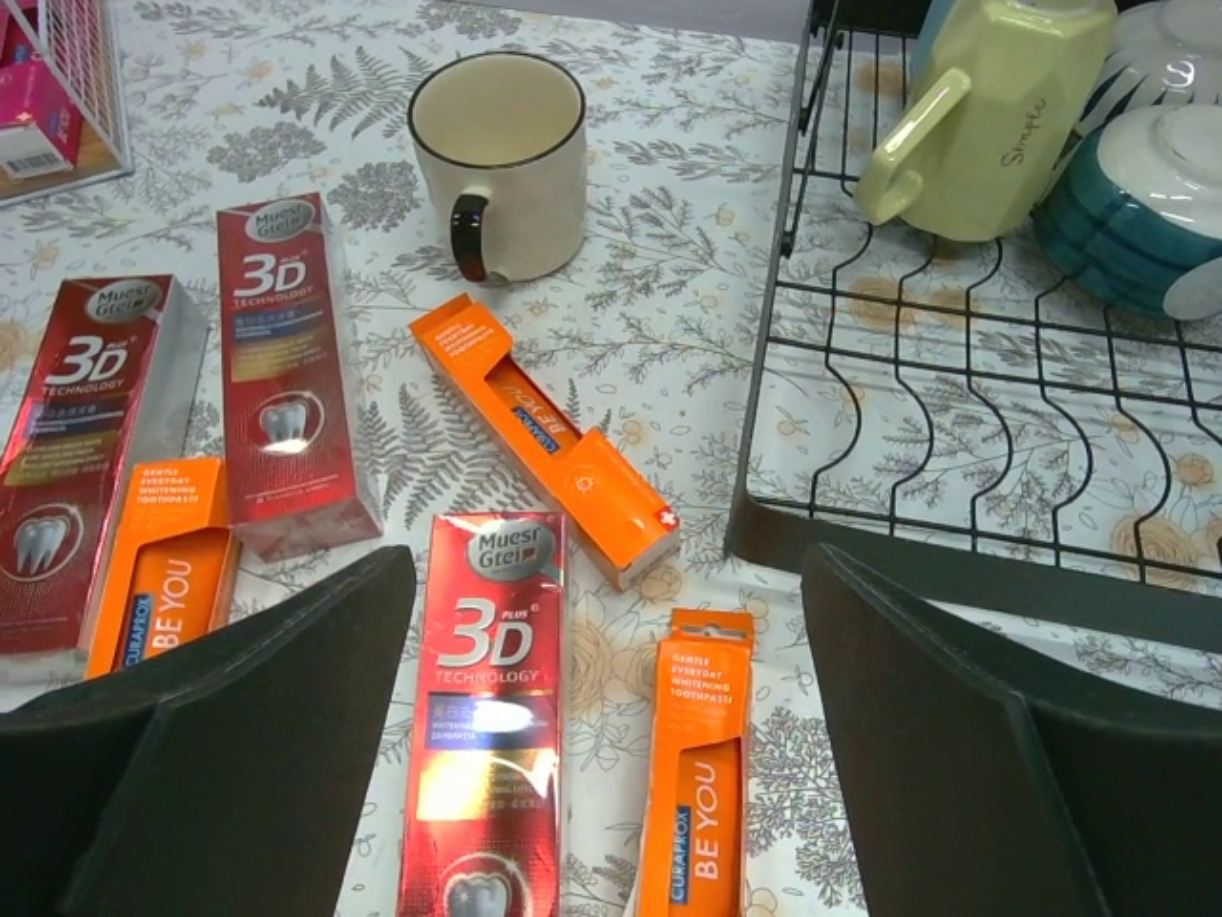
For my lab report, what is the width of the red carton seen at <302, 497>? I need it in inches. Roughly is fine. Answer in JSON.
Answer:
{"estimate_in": 2}
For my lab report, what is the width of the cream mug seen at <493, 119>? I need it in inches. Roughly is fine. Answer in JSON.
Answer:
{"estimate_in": 3}
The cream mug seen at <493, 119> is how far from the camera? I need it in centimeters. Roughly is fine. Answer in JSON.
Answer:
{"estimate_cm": 40}
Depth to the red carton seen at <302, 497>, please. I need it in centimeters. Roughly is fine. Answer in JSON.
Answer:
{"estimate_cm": 32}
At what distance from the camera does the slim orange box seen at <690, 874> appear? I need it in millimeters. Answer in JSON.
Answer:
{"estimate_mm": 264}
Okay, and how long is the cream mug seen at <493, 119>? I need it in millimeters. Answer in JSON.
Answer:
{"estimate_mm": 117}
